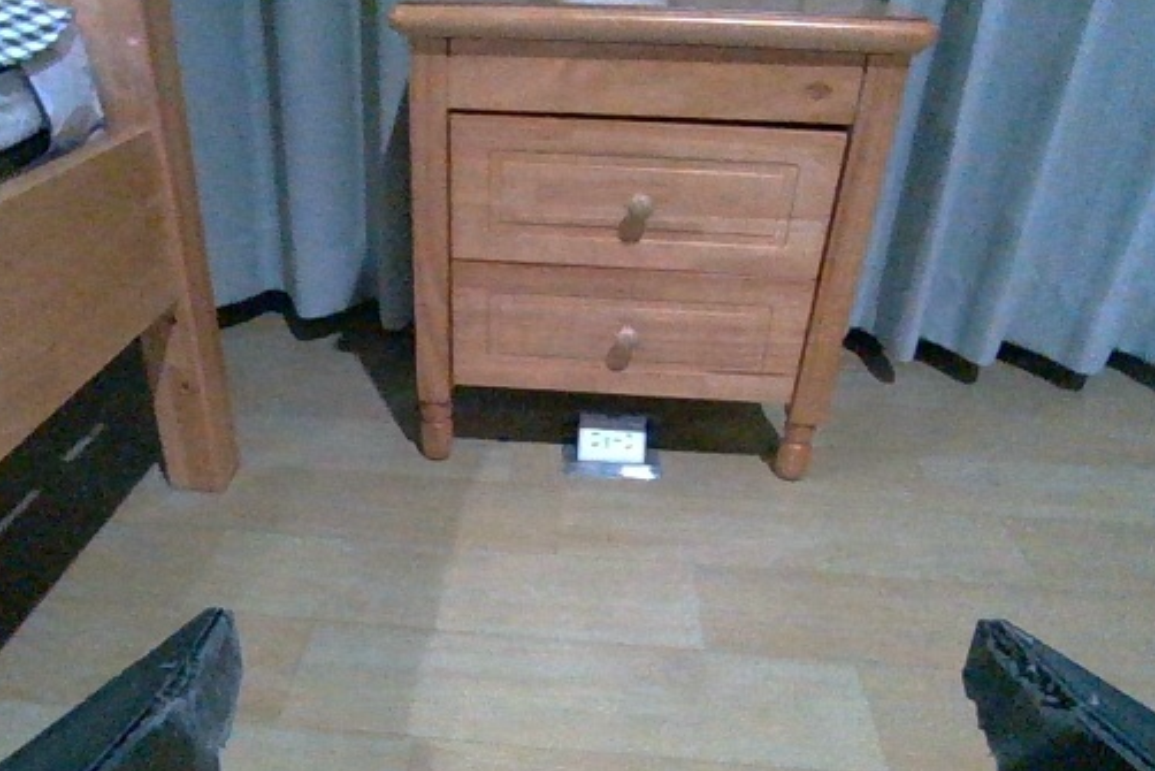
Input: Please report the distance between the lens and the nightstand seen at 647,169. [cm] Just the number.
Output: 87
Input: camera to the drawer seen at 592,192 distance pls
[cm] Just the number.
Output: 89
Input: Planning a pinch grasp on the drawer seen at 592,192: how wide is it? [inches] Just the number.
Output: 5
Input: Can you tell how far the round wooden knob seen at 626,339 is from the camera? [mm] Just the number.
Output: 957
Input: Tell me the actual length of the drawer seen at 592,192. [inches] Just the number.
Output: 14
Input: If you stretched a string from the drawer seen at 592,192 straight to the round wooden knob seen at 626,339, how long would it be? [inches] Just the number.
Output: 6
